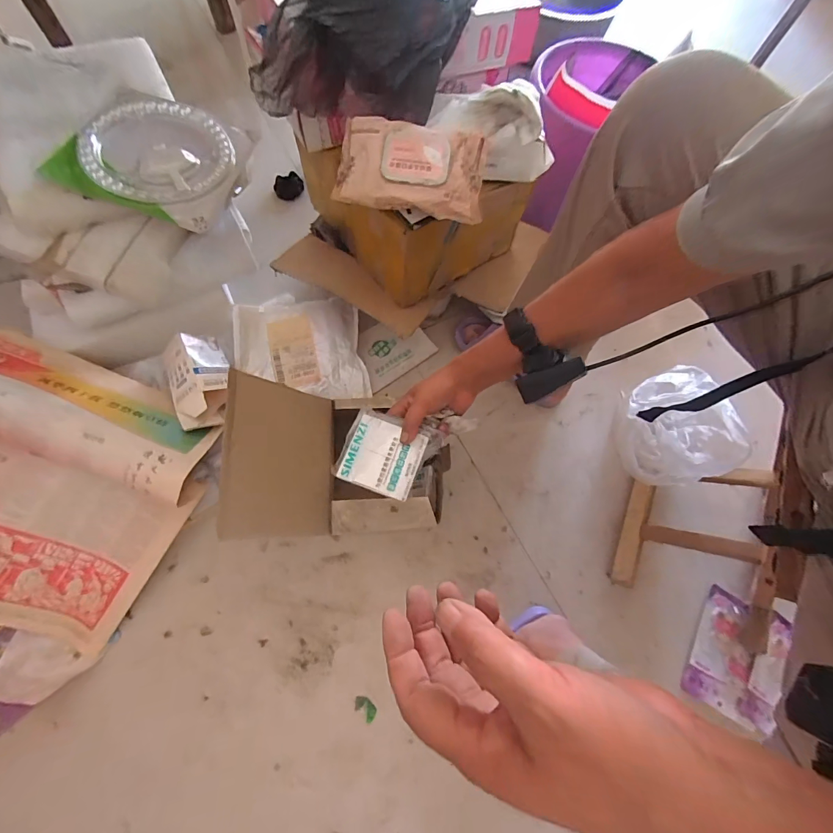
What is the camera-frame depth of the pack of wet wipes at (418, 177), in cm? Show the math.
Opposite edges: (341, 158), (483, 180)
True size across the view ≈ 17.6 cm
Apparent size = sqrt((483 - 341)^2 + (180 - 158)^2) = 144 px
Focal length ≈ 380 px
Depth = focal length * true size / apparent size = 380 * 17.6 / 144 = 46.4 cm
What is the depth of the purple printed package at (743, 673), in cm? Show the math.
Opposite edges: (775, 611), (739, 726)
True size across the view ≈ 18.6 cm
Apparent size = sqrt((775 - 739)^2 + (726 - 611)^2) = 121 px
Depth = focal length * true size / apparent size = 380 * 18.6 / 121 = 58.4 cm
